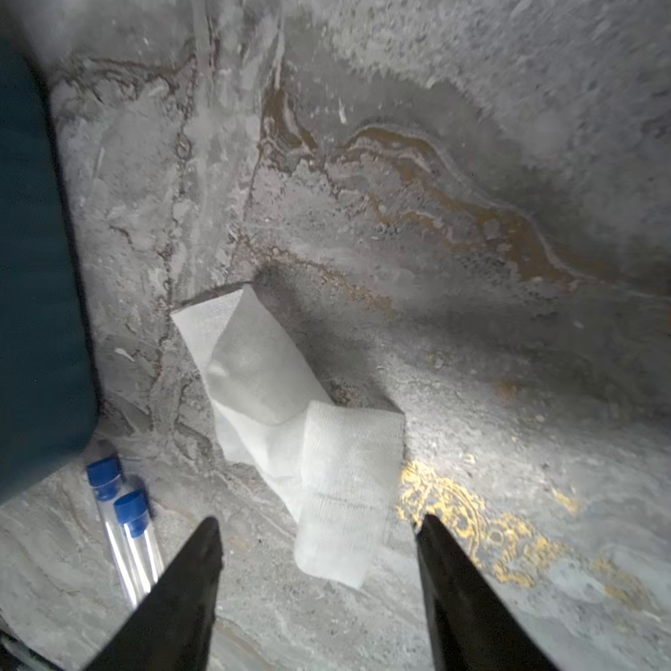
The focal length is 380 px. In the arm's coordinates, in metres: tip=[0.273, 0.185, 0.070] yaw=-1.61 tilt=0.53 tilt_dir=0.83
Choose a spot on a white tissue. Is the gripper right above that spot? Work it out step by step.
White tissue: pixel (333, 487)
Where the gripper would land: (382, 448)
Offset right in the image ≈ -0.015 m
Offset up in the image ≈ -0.014 m
Image right, in the arm's axes = (cos(yaw), sin(yaw)) = (cos(-1.61), sin(-1.61)) = (-0.039, -0.999)
Image up, in the arm's axes = (-sin(yaw), cos(yaw)) = (0.999, -0.039)
Move = offset right * image right + offset up * image up = -0.015 * (-0.039, -0.999) + (-0.014) * (0.999, -0.039) = (-0.013, 0.016) m
New position = tip + move = (0.273, 0.185) + (-0.013, 0.016) = (0.260, 0.201) m
Distance to move = sqrt((-0.013)^2 + 0.016^2) = 0.021 m
Lined up (within 0.02 m)? 0.021 >= 0.02, so no
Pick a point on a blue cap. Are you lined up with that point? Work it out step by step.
Blue cap: pixel (131, 506)
Where the gripper would land: (382, 448)
Offset right in the image ≈ -0.141 m
Offset up in the image ≈ -0.060 m
Image right, in the arm's axes = (cos(yaw), sin(yaw)) = (cos(-1.61), sin(-1.61)) = (-0.039, -0.999)
Image up, in the arm's axes = (-sin(yaw), cos(yaw)) = (0.999, -0.039)
Move = offset right * image right + offset up * image up = -0.141 * (-0.039, -0.999) + (-0.060) * (0.999, -0.039) = (-0.054, 0.143) m
New position = tip + move = (0.273, 0.185) + (-0.054, 0.143) = (0.219, 0.328) m
Distance to move = sqrt((-0.054)^2 + 0.143^2) = 0.153 m
Lined up (within 0.02 m)? 0.153 >= 0.02, so no
